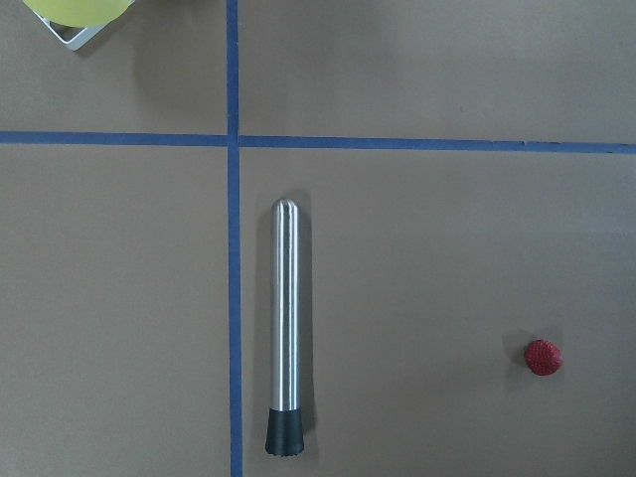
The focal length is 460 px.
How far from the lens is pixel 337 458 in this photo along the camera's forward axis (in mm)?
402

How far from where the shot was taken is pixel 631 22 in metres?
0.446

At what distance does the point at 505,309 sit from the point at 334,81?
0.844 feet

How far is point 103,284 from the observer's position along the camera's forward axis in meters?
0.378

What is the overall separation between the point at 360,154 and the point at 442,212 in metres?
0.091

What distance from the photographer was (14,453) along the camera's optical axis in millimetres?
367

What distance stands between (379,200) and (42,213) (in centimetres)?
28.0

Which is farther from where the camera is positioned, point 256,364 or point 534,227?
point 534,227

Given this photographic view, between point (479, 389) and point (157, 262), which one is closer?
point (157, 262)

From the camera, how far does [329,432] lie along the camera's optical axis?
1.316 ft

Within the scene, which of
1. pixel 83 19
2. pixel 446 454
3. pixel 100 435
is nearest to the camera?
pixel 83 19

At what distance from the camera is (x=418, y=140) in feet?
1.364

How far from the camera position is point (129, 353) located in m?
0.380

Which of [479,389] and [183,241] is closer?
[183,241]

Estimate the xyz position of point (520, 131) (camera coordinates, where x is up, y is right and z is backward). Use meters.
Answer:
(0.102, 0.187, -0.429)

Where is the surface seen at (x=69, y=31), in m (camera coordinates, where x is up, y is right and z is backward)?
(0.170, -0.201, -0.371)

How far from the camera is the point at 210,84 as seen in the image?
1.287 ft

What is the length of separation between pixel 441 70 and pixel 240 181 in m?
0.208

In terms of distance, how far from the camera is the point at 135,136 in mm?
383

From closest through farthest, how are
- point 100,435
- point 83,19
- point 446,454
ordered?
point 83,19 < point 100,435 < point 446,454

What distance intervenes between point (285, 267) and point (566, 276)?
0.265 meters

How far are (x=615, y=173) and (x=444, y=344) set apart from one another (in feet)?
0.768

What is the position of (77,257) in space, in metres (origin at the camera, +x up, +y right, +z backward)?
(-0.014, -0.197, -0.376)
